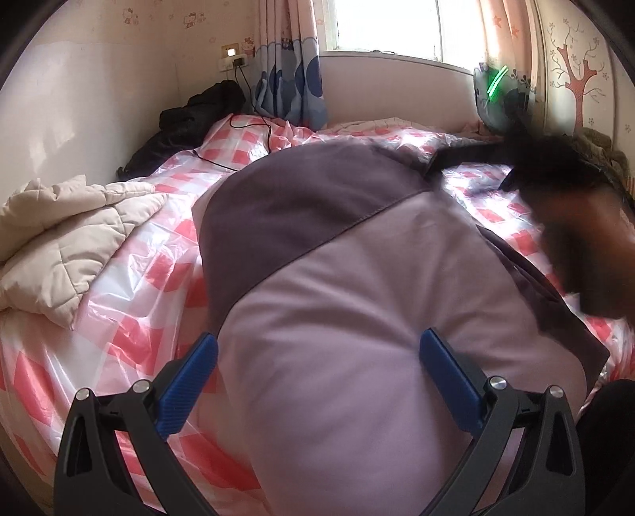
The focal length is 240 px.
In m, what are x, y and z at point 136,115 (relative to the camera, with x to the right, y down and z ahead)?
(-0.660, -0.554, 0.582)

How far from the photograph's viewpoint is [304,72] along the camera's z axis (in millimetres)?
811

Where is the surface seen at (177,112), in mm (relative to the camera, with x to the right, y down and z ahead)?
(-485, -541, 630)

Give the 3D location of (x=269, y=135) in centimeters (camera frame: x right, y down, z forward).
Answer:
(-16.4, -46.4, 76.7)

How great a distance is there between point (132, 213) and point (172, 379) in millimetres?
293

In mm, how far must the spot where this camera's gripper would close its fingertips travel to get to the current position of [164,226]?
319

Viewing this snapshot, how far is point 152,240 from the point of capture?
28.6cm

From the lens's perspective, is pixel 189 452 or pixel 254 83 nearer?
pixel 189 452

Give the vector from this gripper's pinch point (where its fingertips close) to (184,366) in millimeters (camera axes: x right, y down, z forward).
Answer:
(-50, 3, -53)

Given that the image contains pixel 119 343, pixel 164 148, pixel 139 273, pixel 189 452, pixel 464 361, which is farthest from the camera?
pixel 164 148

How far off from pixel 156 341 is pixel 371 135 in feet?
3.376

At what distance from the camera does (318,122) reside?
3.181 feet

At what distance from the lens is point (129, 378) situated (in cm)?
15.4

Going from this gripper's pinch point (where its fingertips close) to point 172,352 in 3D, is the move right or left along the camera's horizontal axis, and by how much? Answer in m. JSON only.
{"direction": "left", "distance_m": 0.138}

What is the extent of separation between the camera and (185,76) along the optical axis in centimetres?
80.4

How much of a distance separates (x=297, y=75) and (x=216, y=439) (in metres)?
1.184

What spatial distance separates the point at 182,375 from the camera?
2.91 inches

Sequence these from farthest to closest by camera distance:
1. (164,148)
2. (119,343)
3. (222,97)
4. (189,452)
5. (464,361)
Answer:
(222,97) > (164,148) > (119,343) > (189,452) > (464,361)

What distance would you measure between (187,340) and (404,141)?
3.198 ft

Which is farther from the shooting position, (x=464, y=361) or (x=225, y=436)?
(x=225, y=436)

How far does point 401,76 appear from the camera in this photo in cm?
88.6

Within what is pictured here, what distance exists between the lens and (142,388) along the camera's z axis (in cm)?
6.0

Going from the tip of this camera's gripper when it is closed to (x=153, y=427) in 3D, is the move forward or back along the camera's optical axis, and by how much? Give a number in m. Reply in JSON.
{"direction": "back", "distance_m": 0.085}

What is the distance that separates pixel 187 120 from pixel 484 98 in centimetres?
141.6

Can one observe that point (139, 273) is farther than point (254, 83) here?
No

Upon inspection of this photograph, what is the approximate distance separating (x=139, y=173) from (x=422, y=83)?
1293mm

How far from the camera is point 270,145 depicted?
759mm
